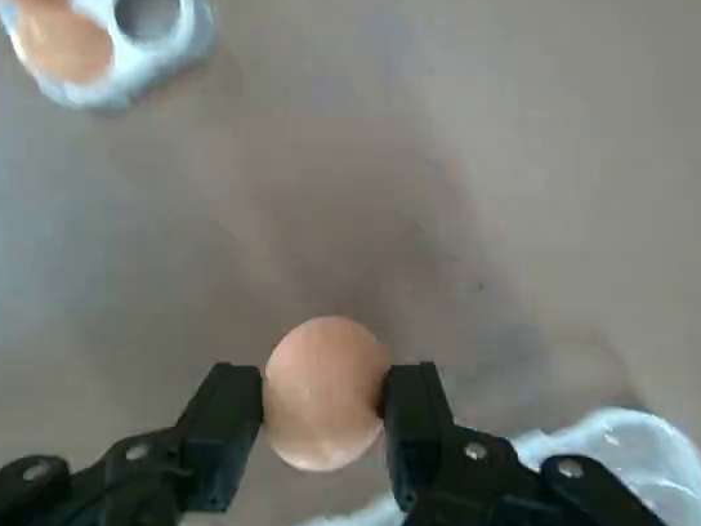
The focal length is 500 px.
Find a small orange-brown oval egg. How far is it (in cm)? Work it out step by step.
Position in the image: (62, 45)
Edges: (47, 77), (75, 11)
Apparent size = √((75 - 47)² + (77 - 11)²) = 72 px
Real size ≈ 4.0 cm
Distance from the camera = focal length × real size / apparent size = 500 × 4.0 / 72 = 27.8 cm
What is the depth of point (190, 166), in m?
0.315
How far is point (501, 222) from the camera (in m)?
0.295
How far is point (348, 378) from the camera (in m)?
0.130
